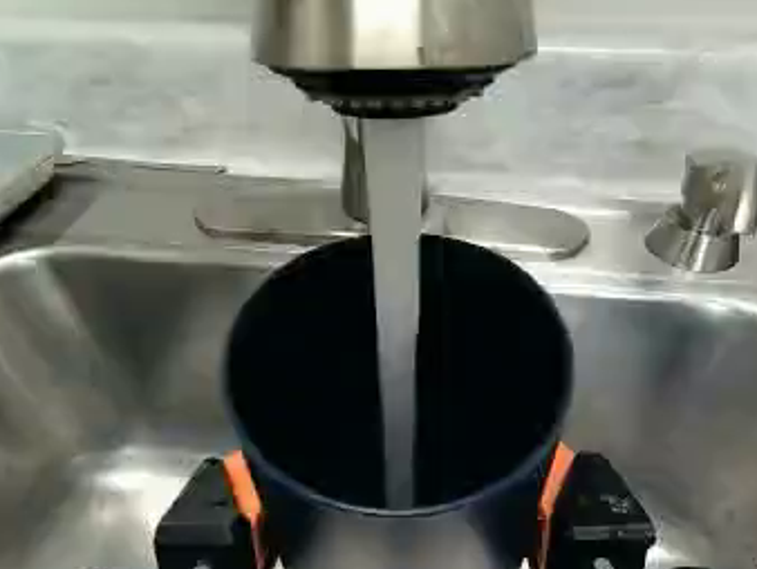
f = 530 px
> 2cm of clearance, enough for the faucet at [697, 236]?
nope
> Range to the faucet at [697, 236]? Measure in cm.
31.9cm
